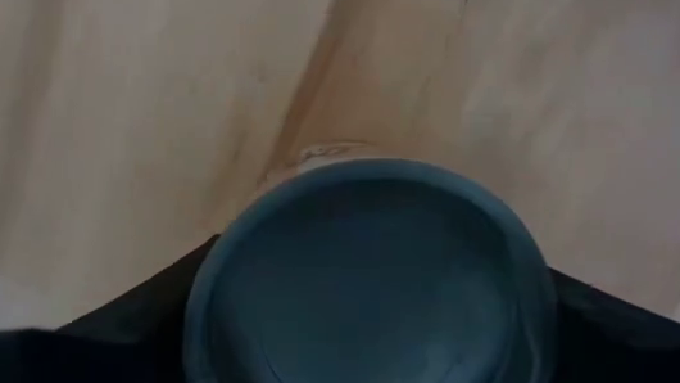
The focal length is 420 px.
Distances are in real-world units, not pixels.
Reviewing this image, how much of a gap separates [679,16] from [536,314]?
105 millimetres

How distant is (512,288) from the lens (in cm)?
8.3

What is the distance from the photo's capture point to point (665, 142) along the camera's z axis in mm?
130

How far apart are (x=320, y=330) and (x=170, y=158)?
0.069 metres

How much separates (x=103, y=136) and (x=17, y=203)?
0.033 metres

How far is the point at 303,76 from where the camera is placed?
116 millimetres

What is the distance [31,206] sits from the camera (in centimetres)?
11.6

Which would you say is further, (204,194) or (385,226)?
(204,194)

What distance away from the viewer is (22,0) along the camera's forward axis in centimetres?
10.6

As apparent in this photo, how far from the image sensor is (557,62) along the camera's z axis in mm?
122

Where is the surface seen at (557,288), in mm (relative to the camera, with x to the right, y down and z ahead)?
(40, 18, 77)

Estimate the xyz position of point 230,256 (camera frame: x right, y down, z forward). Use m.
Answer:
(-0.020, 0.012, 0.076)

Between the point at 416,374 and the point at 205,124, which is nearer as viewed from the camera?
the point at 416,374

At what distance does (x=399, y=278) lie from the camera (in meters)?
0.079

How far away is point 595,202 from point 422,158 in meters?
0.057

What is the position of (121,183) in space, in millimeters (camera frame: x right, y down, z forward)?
(-64, -2, 117)

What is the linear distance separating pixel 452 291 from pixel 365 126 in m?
0.057

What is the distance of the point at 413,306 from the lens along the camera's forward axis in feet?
0.263

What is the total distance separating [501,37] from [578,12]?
0.075 feet

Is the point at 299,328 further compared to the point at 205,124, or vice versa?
the point at 205,124

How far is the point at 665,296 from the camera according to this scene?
140 mm
